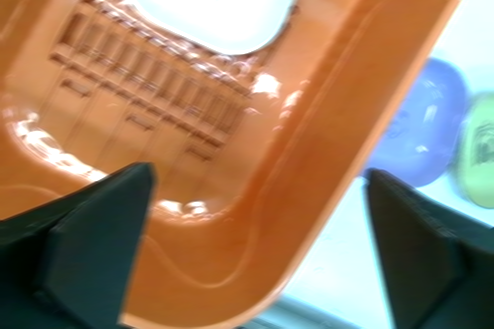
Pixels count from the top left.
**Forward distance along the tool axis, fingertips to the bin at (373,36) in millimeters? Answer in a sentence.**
To be level with the bin at (373,36), the gripper must still advance 194 millimetres.

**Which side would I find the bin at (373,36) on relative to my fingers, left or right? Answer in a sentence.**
To line up with the bin at (373,36), the gripper must shift right.

